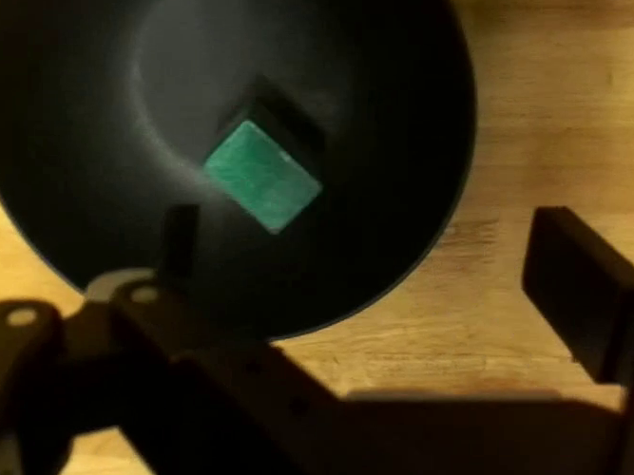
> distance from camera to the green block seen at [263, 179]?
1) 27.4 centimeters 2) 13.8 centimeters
1) 27.4 centimeters
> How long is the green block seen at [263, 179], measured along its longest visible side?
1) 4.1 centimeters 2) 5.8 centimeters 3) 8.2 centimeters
1) 4.1 centimeters
